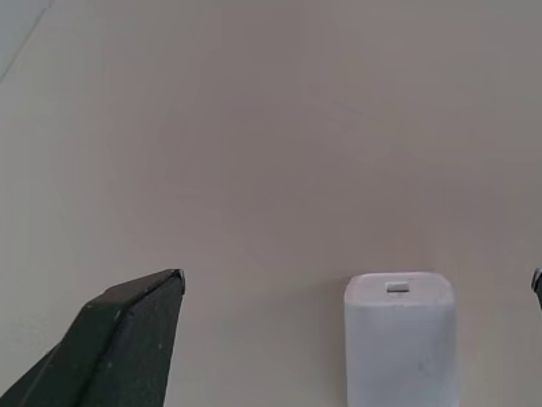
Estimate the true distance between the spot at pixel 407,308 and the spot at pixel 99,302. approximately 6.2 centimetres
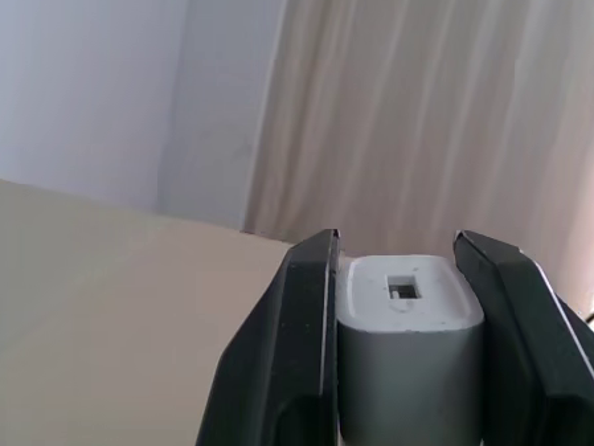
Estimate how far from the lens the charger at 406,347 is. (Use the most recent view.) approximately 6.9 centimetres
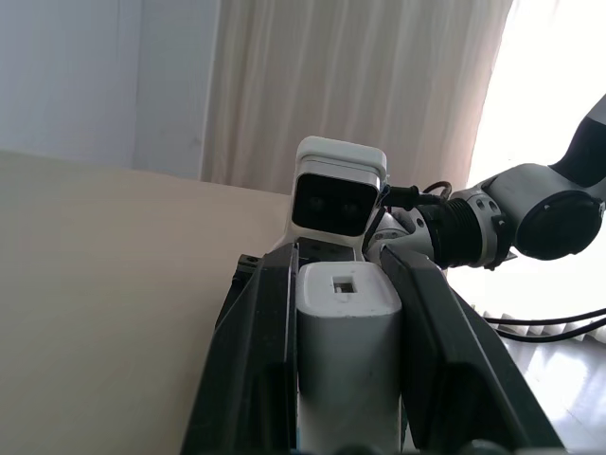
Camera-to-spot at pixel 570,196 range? approximately 26.3 centimetres
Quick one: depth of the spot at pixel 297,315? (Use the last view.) approximately 7.3 centimetres
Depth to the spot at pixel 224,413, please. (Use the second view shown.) approximately 6.0 centimetres
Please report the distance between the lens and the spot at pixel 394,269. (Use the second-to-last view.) approximately 8.4 centimetres
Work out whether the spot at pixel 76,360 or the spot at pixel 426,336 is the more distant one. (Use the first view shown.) the spot at pixel 426,336
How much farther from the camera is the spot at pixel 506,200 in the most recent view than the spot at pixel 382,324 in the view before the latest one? 21.8 centimetres
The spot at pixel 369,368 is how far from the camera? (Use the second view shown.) approximately 7.1 centimetres
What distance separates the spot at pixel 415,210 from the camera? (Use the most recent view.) approximately 29.0 centimetres
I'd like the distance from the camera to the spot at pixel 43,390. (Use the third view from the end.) approximately 6.3 centimetres
